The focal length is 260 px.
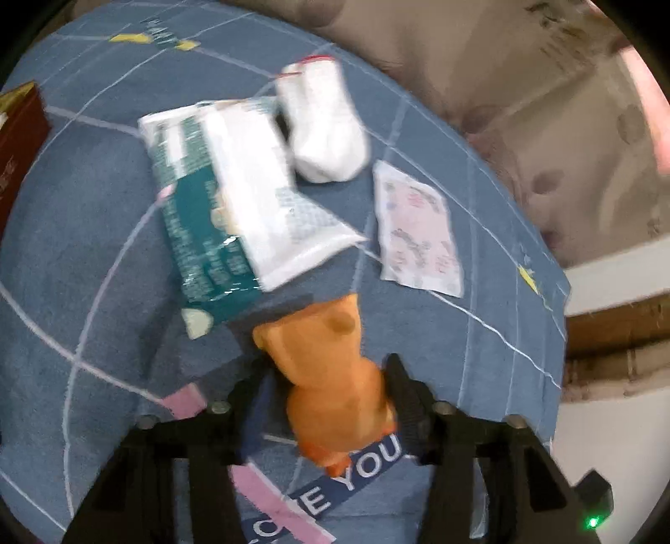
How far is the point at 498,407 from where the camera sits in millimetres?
263

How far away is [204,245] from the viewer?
11.0 cm

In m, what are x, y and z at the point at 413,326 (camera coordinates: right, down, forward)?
(0.070, 0.031, 0.207)

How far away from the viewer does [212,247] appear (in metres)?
0.111

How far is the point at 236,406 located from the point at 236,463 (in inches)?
0.85

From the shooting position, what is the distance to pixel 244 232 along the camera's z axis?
0.113 m

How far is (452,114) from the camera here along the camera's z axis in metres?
0.269

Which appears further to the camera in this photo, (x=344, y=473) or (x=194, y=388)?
(x=344, y=473)

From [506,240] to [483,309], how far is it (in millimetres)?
172

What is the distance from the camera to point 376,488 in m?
0.156

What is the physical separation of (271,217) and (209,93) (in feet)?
0.510

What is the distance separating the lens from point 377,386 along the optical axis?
10.4 cm

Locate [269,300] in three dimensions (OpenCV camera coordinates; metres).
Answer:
(-0.037, 0.007, 0.153)

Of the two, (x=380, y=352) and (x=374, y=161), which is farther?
(x=374, y=161)

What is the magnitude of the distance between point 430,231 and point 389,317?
0.104 meters

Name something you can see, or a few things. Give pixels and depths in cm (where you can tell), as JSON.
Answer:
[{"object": "green-and-white soft packet", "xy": [226, 209], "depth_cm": 11.2}, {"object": "orange plush toy", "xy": [331, 377], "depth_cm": 10.2}, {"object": "flat white sachet", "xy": [419, 234], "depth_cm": 22.6}, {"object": "white sock", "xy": [325, 126]}]

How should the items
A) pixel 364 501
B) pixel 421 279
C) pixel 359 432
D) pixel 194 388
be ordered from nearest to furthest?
pixel 359 432 → pixel 194 388 → pixel 364 501 → pixel 421 279

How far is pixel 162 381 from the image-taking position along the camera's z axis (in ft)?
0.366
